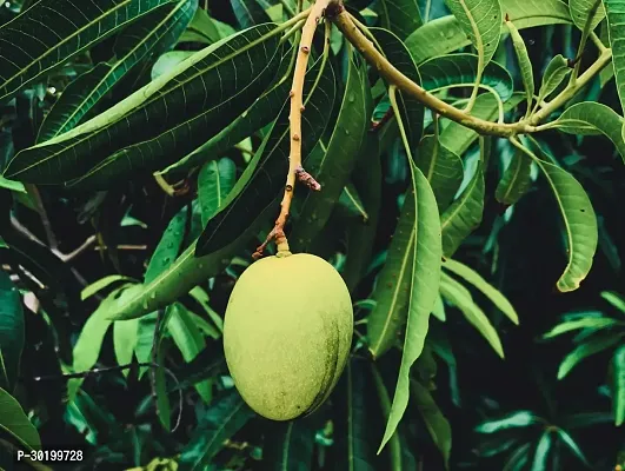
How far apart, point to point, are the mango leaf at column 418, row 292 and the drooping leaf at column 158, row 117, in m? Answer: 0.209 metres
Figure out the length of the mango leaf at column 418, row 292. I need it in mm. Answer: 212 millimetres
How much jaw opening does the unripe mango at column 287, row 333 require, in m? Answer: 0.074 metres
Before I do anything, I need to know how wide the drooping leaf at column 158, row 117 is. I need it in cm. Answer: 4.7 centimetres
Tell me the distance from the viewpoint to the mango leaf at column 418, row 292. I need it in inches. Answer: 28.9 inches
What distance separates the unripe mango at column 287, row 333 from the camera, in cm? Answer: 61.4 centimetres
